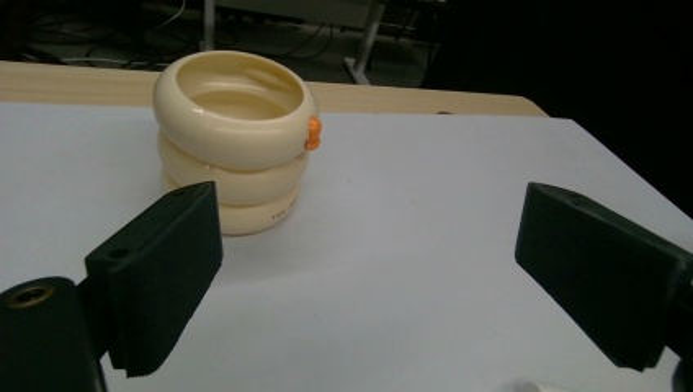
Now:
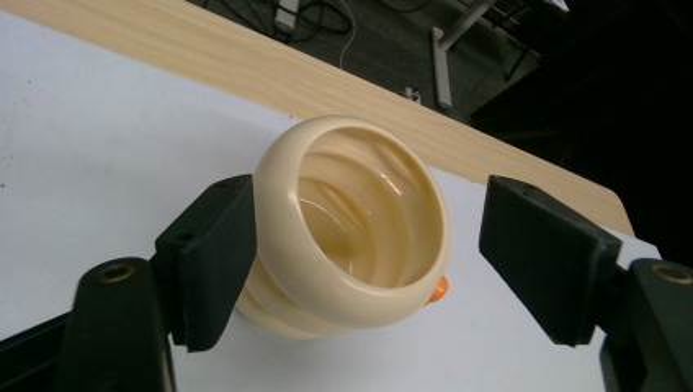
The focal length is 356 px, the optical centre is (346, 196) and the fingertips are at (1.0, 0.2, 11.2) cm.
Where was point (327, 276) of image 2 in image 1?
[207, 122]
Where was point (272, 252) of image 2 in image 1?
[171, 129]
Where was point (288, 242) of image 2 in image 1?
[176, 113]
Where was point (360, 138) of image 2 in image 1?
[231, 71]
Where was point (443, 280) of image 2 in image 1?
[314, 118]
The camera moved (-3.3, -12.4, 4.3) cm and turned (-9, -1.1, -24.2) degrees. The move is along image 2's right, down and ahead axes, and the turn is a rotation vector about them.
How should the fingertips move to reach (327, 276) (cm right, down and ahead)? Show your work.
Same point in image 1: (207, 122)
Lens distortion: small
Corrected for the turn = (207, 122) rotated by (9, 1.1, 24.2) degrees = (263, 11)
Shift in y = 11 - 276 = -265 px
Pixels from centre = 11 - 196 = -185 px
Depth = (focal length * move down - pixels from centre * move ahead) / shift = (356 * (-12.4) - (-185) * 4.3) / (-265) = (-4414.4 - (-795.5)) / (-265) = -3618.9 / (-265) = 13.7 cm
Right of the camera = (x - centre x) * depth / focal length = (327 - 346) * 13.7 / 356 = -0.7 cm
Down from the camera = (y - centre y) * depth / focal length = (276 - 196) * 13.7 / 356 = 3.1 cm
From the fingertips = (right, down, depth) - fingertips = (-0.7, 3.1, 13.7) - (1.0, 0.2, 11.2) = (-1.7, 2.9, 2.5) cm
Between the fingers? no
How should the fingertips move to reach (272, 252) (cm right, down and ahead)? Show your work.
Same point in image 1: (171, 129)
Lens distortion: small
Corrected for the turn = (171, 129) rotated by (9, 1.1, 24.2) degrees = (226, 2)
Shift in y = 2 - 252 = -250 px
Pixels from centre = 2 - 196 = -194 px
Depth = (focal length * move down - pixels from centre * move ahead) / shift = (356 * (-12.4) - (-194) * 4.3) / (-250) = (-4414.4 - (-834.2)) / (-250) = -3580.2 / (-250) = 14.3 cm
Right of the camera = (x - centre x) * depth / focal length = (272 - 346) * 14.3 / 356 = -3.0 cm
Down from the camera = (y - centre y) * depth / focal length = (252 - 196) * 14.3 / 356 = 2.2 cm
From the fingertips = (right, down, depth) - fingertips = (-3.0, 2.2, 14.3) - (1.0, 0.2, 11.2) = (-4.0, 2.0, 3.1) cm
Between the fingers? no
